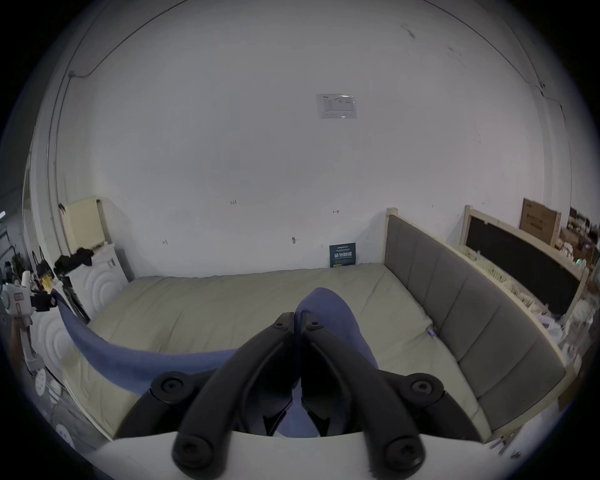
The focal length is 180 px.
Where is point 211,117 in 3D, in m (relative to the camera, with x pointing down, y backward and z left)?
(-0.733, -0.813, 0.531)

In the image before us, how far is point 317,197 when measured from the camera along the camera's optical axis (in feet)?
3.32

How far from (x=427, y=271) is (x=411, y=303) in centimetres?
15.5

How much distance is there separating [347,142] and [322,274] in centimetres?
78.7

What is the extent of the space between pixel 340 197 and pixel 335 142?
1.072 feet

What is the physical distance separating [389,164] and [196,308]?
1375mm

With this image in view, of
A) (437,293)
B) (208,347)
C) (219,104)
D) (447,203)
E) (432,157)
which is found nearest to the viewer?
(437,293)

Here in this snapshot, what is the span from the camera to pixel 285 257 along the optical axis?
114.6cm

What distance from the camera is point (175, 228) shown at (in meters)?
1.05

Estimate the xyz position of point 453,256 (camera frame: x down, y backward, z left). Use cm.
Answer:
(5.7, -46.1, -52.7)

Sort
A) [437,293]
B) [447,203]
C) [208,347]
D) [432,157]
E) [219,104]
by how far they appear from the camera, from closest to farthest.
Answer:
[437,293] < [208,347] < [219,104] < [432,157] < [447,203]

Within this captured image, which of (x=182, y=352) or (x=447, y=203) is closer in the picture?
(x=182, y=352)

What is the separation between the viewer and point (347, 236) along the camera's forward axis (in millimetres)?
1102

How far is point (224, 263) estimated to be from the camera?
1154 mm

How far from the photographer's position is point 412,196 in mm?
1007

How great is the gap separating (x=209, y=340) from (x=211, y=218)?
2.410ft

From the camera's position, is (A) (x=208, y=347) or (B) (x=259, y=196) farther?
(B) (x=259, y=196)

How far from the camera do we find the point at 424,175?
954mm

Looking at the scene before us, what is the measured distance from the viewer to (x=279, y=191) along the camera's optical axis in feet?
3.27

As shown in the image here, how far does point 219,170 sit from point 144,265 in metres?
1.12

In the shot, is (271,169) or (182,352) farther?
(271,169)

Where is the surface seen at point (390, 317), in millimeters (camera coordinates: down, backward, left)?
(313, -612, -365)

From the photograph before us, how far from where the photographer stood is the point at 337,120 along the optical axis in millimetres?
846
